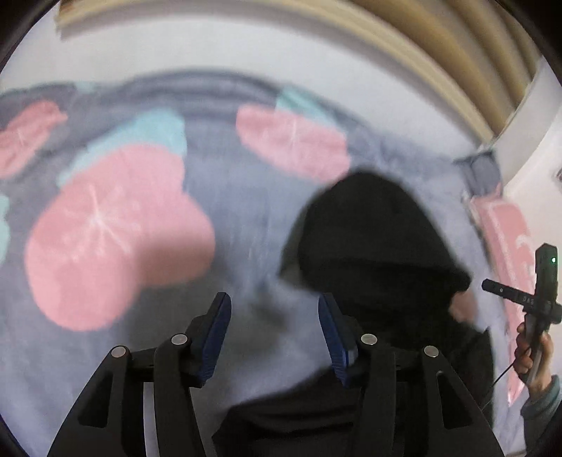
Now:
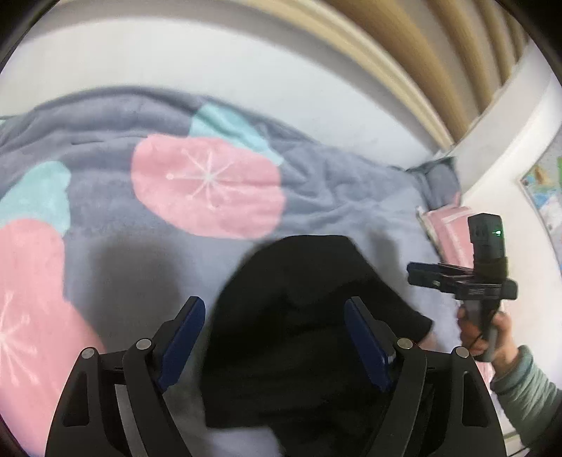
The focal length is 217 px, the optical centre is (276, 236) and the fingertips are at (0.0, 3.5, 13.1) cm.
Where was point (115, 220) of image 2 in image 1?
[225, 152]
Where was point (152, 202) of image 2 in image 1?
[254, 146]
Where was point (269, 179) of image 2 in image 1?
[339, 145]
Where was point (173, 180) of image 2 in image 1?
[268, 136]
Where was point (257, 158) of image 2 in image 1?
[329, 130]
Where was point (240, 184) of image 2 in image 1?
[318, 145]
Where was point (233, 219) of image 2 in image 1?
[314, 166]
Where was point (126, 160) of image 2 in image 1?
[231, 118]
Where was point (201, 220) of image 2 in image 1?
[291, 162]
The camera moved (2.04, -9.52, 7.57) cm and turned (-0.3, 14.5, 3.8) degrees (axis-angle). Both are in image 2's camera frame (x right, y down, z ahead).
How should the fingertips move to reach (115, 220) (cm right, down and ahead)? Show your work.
In image 1: (225, 152)
Lens distortion: too large to triangulate
Estimated depth ≈ 17.8 cm
Right of the camera ≈ -16.7 cm
Down from the camera ≈ -1.7 cm
From the fingertips = (right, down, depth) − fingertips = (-16.7, -1.7, 17.8) − (0.0, 3.5, 13.1) = (-16.7, -5.2, 4.7) cm
If I closed now, would that point be between the fingertips? no
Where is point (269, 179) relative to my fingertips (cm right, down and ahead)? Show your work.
In image 1: (339, 145)
Lens distortion: too large to triangulate
Estimated depth ≈ 32.2 cm
Right of the camera ≈ -1.1 cm
Down from the camera ≈ -8.7 cm
From the fingertips = (right, down, depth) − fingertips = (-1.1, -8.7, 32.2) − (0.0, 3.5, 13.1) = (-1.1, -12.2, 19.1) cm
If I closed now, would that point be between the fingertips? no
